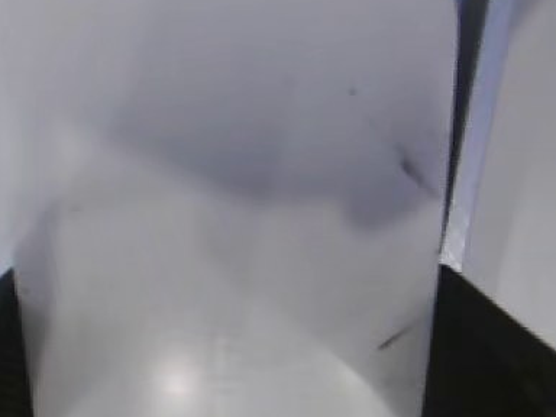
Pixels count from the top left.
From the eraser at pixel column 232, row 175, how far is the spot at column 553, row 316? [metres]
Taking depth into account, the eraser at pixel column 232, row 175 and the spot at column 553, row 316 are 0.099 meters apart.
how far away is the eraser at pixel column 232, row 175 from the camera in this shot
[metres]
Relative to the camera, the eraser at pixel column 232, row 175 sits at a depth of 0.096 meters.
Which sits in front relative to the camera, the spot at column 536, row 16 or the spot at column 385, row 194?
Comparing the spot at column 536, row 16 with the spot at column 385, row 194, the nearer to the camera is the spot at column 385, row 194.
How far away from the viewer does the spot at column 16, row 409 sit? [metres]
From the viewpoint of this photo, the spot at column 16, row 409 is 0.102 meters away.
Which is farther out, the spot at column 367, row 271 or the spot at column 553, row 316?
Between the spot at column 367, row 271 and the spot at column 553, row 316, the one lying at greater depth is the spot at column 553, row 316.
